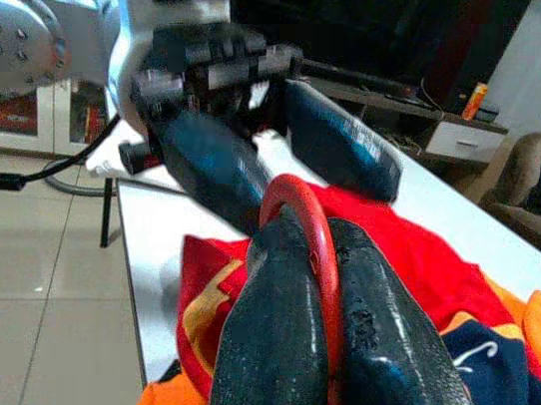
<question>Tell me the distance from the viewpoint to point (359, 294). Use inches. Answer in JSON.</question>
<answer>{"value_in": 2.5}</answer>
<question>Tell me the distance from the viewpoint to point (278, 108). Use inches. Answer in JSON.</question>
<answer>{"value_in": 7.1}</answer>
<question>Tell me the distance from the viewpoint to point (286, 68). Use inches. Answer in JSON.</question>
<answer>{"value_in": 7.1}</answer>
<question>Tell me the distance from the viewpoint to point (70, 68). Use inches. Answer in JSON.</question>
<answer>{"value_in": 8.6}</answer>
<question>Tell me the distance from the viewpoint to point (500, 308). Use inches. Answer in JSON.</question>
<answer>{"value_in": 16.1}</answer>
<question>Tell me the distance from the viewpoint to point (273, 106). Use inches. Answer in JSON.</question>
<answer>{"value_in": 7.1}</answer>
